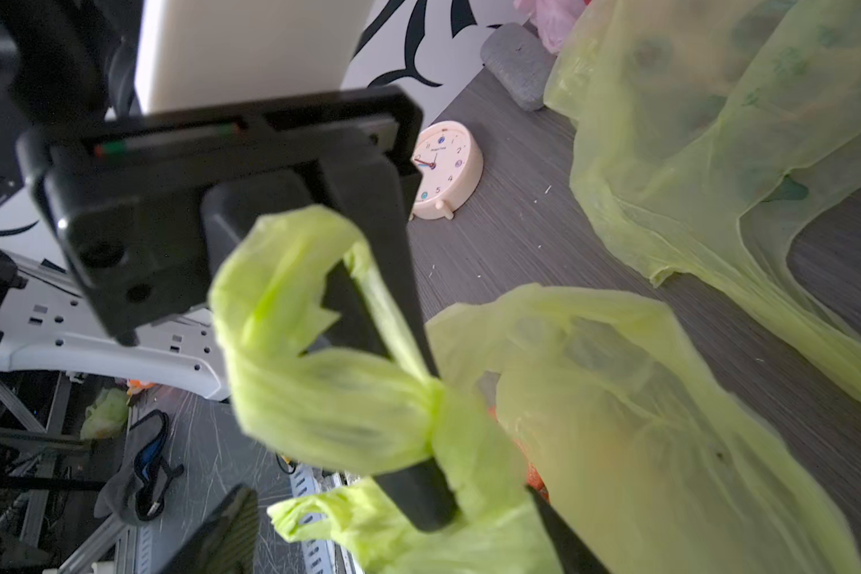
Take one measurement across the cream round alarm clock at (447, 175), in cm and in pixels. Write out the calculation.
Real size ≈ 13.3 cm
Endpoints: (447, 121), (447, 218)
Apparent size = 218 - 121 = 97 px
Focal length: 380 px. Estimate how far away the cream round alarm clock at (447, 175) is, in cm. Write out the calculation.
Distance from the camera = focal length · real size / apparent size = 380 · 13.3 / 97 = 52.1 cm
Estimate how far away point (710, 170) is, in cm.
32.2
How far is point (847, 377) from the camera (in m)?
0.25
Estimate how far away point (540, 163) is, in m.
0.46
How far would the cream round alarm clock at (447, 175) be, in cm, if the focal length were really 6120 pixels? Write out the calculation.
Distance from the camera = focal length · real size / apparent size = 6120 · 13.3 / 97 = 839.1 cm
